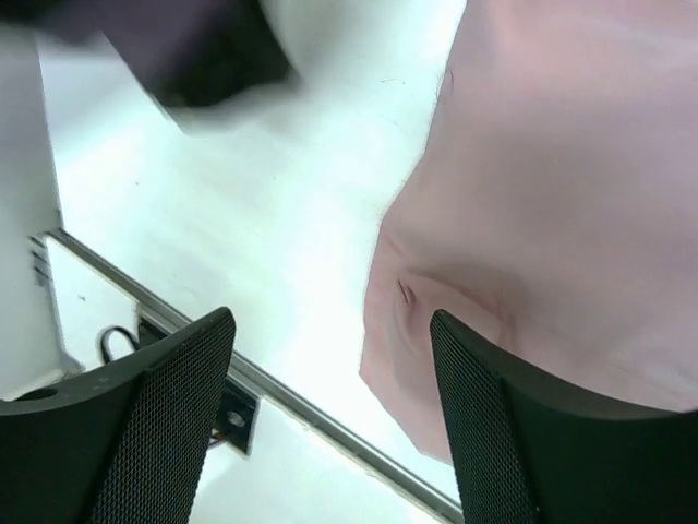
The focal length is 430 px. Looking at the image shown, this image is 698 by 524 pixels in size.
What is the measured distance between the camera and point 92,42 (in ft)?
0.549

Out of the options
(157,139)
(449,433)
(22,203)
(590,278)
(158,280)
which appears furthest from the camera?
(22,203)

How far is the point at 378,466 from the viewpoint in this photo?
41.2 cm

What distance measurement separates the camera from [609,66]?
0.208m

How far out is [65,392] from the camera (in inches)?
2.99

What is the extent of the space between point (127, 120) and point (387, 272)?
0.302 metres

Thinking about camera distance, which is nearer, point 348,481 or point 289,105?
point 289,105

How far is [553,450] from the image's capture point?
0.063 metres

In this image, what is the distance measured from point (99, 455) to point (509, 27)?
0.832ft

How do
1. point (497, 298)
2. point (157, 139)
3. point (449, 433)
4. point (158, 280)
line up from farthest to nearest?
point (158, 280) > point (157, 139) > point (497, 298) > point (449, 433)

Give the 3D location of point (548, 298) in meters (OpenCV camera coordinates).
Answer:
(0.114, 0.017, 0.243)

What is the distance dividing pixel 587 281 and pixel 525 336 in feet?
0.170

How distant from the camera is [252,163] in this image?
35.0 cm

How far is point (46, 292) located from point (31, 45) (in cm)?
37.2

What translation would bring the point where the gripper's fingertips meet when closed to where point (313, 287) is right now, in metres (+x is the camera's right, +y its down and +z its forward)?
(-0.024, 0.000, 0.219)

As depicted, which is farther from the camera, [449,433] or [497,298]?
[497,298]

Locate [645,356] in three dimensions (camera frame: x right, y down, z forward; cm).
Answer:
(15.6, 4.6, 22.2)

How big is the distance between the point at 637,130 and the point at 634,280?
0.074 m

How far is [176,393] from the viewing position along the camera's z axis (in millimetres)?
99

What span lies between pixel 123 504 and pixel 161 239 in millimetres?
418

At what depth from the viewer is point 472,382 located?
101 mm

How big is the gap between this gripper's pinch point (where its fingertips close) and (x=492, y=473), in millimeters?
76

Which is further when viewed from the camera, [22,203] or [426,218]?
[22,203]

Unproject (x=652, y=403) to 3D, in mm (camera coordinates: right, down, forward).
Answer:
(166, 74, 231)

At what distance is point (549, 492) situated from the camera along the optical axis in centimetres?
6.6

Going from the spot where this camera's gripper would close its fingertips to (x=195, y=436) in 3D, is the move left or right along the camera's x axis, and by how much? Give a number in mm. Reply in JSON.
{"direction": "left", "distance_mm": 34}

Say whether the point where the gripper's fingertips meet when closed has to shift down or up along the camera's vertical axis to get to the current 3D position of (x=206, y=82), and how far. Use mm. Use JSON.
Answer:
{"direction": "up", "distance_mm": 105}
